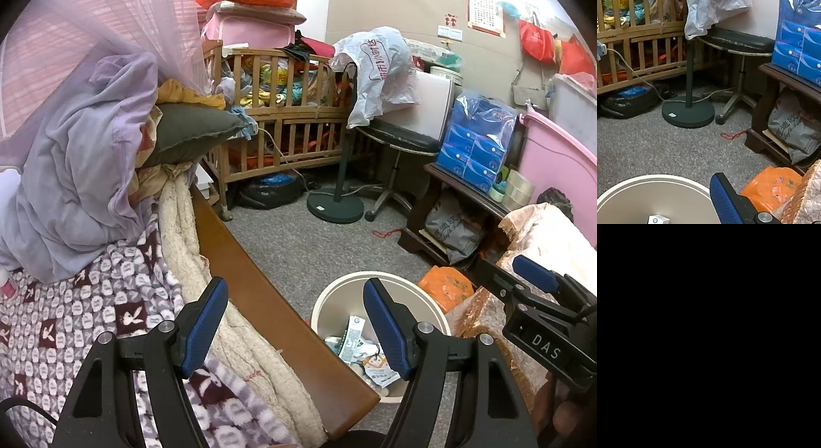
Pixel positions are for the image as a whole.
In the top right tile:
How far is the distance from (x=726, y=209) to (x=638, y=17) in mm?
1119

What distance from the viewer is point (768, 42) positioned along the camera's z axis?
3.095 feet

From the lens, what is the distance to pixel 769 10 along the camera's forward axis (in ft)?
3.07

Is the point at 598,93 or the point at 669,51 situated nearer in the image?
the point at 598,93

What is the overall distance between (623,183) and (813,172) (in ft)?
1.19

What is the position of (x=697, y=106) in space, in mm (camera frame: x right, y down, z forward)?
(-72, -36, 1294)

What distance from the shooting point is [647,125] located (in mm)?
1144

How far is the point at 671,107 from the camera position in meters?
1.25

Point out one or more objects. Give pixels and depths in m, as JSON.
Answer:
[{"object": "bin", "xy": [614, 195], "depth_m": 0.338}]

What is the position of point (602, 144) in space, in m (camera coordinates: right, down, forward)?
(-0.547, 0.169, 0.952)

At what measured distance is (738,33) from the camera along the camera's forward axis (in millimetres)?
1043

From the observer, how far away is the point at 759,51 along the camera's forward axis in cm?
92.6

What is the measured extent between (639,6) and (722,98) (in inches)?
31.34

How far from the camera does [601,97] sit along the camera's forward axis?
108.6 centimetres

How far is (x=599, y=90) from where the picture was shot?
999 mm

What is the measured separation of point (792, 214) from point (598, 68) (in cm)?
105.6

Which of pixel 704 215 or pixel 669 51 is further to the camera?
pixel 669 51

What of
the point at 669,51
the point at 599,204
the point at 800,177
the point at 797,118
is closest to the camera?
the point at 599,204
